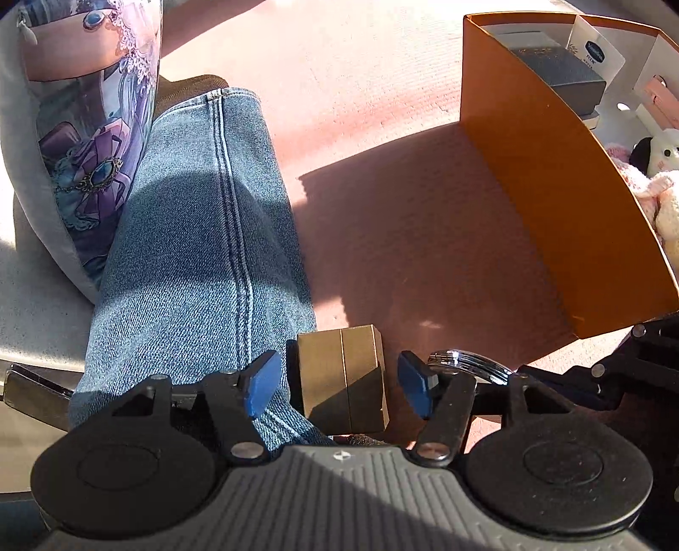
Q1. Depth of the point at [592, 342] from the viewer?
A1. 7.3 inches

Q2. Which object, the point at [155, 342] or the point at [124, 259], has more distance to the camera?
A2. The point at [124, 259]

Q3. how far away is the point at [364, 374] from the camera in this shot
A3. 6.4 inches

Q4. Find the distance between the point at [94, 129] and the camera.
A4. 4.6 inches

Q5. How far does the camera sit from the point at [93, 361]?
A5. 4.7 inches

